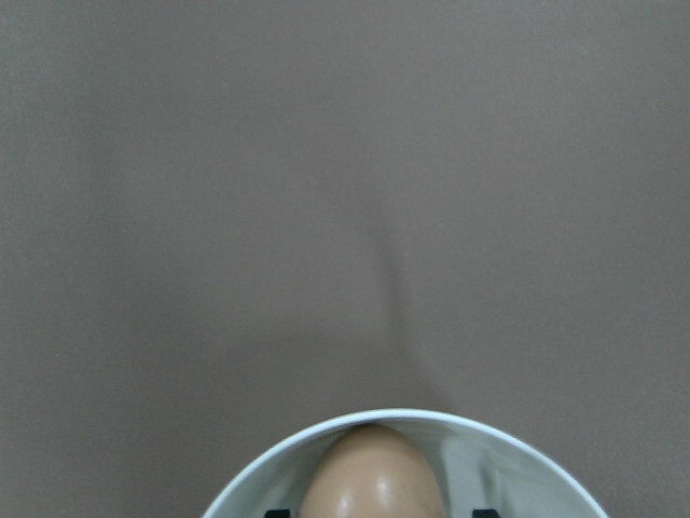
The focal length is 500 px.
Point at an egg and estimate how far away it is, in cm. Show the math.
Location: (372, 475)
Edges: (315, 471), (431, 471)
Span in pixels = 431 - 315 = 116 px
Physical span ≈ 3.6 cm
Depth = focal length · physical span / span in pixels = 500 · 3.6 / 116 = 15.5 cm
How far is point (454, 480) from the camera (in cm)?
16.5
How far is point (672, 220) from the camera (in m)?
0.18
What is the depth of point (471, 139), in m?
0.18
